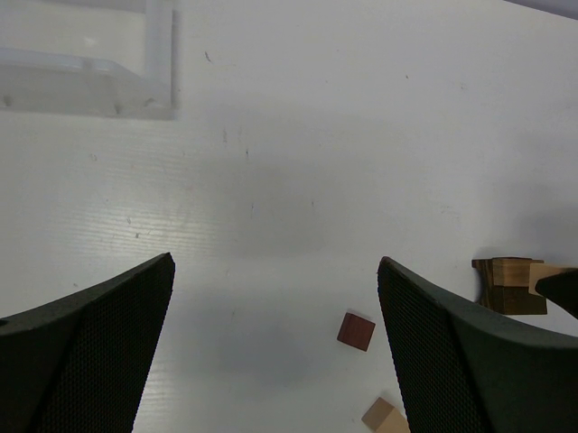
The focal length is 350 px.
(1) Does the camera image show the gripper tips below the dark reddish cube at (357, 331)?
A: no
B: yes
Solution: A: no
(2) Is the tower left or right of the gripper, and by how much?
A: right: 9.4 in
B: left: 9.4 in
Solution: A: right: 9.4 in
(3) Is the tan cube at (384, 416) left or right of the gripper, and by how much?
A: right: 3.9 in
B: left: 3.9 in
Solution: A: right: 3.9 in
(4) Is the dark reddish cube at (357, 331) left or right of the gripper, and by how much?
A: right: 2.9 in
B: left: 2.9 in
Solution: A: right: 2.9 in
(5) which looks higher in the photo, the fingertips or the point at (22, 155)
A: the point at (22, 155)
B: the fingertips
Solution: A: the point at (22, 155)
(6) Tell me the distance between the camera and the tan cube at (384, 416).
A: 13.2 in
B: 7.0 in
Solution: A: 13.2 in
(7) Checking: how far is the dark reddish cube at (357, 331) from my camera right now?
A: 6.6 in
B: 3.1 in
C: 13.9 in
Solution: C: 13.9 in
